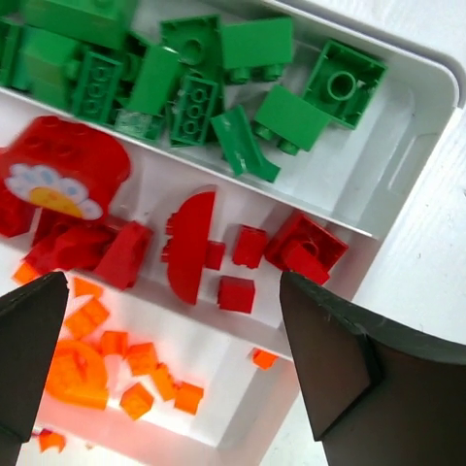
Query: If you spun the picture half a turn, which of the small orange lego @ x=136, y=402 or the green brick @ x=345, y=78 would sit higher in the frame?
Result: The small orange lego.
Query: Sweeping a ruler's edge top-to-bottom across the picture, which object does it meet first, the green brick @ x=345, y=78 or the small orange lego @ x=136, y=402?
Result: The green brick.
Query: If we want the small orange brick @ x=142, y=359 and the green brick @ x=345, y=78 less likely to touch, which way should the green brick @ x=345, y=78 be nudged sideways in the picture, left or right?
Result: Right.
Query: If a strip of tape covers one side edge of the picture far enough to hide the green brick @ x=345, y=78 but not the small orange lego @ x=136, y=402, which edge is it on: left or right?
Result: Right.
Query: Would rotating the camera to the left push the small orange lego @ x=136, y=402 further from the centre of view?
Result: No.
